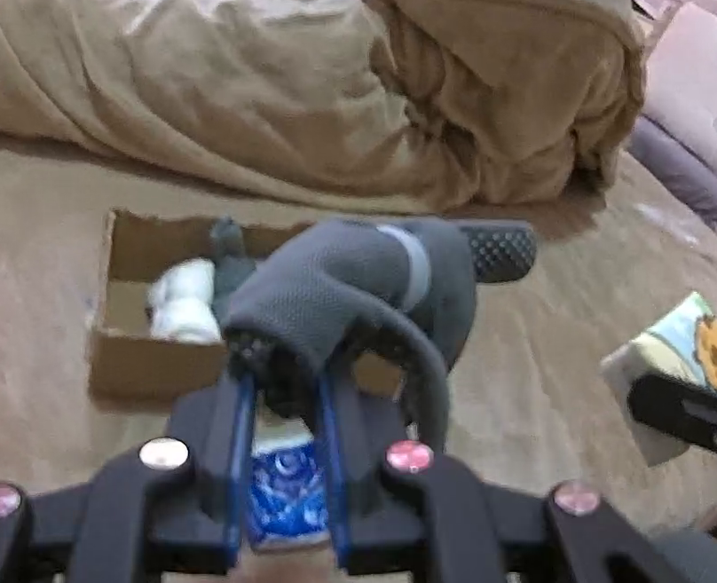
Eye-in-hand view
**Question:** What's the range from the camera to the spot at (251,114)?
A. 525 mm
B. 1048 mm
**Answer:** A.

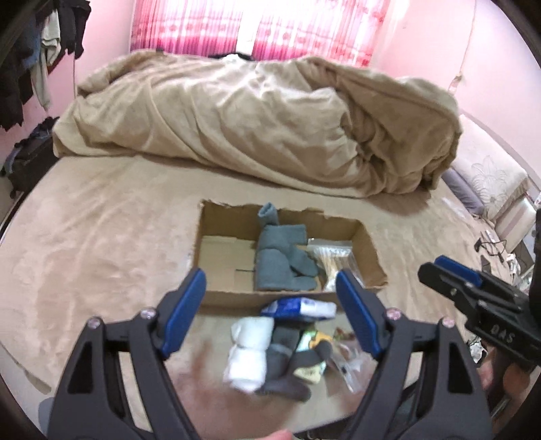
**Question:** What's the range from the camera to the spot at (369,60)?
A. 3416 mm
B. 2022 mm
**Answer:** B.

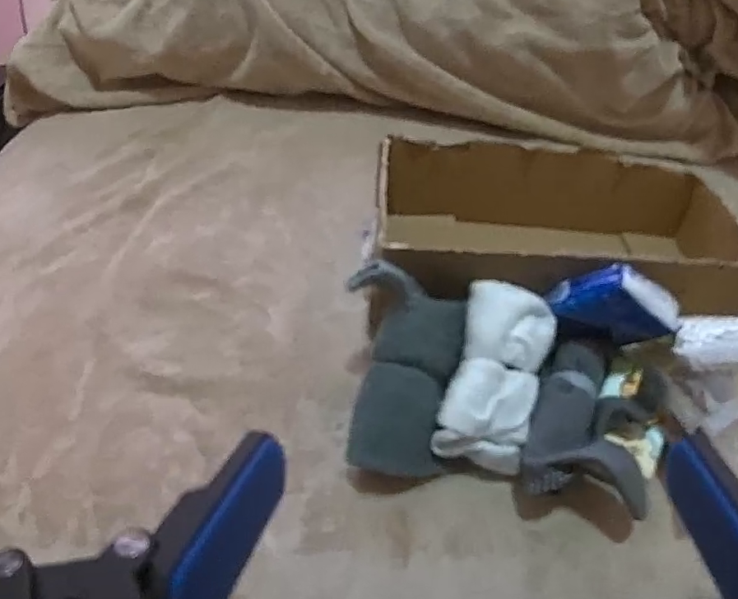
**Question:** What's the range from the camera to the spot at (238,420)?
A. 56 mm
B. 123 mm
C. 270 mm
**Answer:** C.

